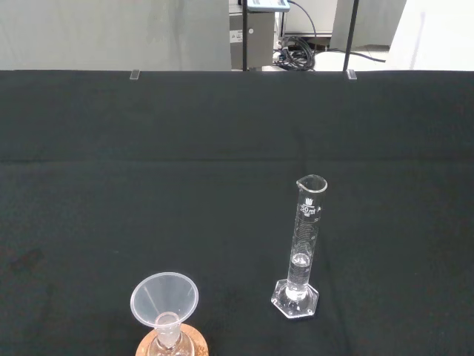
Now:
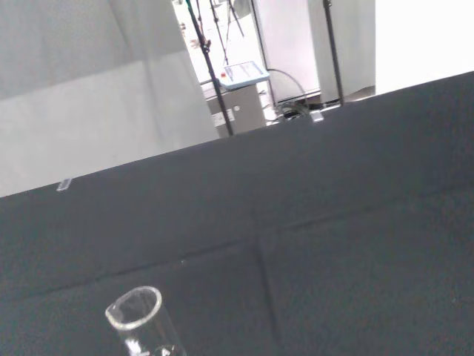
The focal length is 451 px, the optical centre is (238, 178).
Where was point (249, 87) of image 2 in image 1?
[268, 13]
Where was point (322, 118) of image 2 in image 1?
[356, 78]
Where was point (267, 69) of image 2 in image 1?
[288, 1]
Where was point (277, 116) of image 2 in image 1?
[281, 46]
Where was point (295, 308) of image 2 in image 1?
[331, 212]
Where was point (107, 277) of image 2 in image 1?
[191, 160]
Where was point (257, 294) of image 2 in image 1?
hidden
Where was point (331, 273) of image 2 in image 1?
[356, 195]
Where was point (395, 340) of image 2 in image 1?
[393, 242]
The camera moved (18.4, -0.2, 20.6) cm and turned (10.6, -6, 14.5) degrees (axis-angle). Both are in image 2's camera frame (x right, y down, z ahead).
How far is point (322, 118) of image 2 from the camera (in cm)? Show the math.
Match in image 1: (356, 78)
Lens distortion: small
With the camera's turn undone = (356, 78) rotated by (-10.6, 6, -14.5) degrees = (385, 128)
Parallax in x = 385 − 322 = 63 px
Pixels from centre = 385 − 238 = 147 px
Depth = (focal length × move right − pixels from centre × move ahead) / parallax = (451 × 18.4 − 147 × 20.6) / 63 = (8298.4 − 3028.2) / 63 = 5270.2 / 63 = 83.7 cm
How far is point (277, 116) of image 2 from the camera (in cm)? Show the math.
Match in image 1: (281, 46)
Lens distortion: small
With the camera's turn undone = (281, 46) rotated by (-10.6, 6, -14.5) degrees = (303, 119)
Parallax in x = 303 − 277 = 26 px
Pixels from centre = 303 − 238 = 65 px
Depth = (focal length × move right − pixels from centre × move ahead) / parallax = (451 × 18.4 − 65 × 20.6) / 26 = (8298.4 − 1339) / 26 = 6959.4 / 26 = 267.7 cm
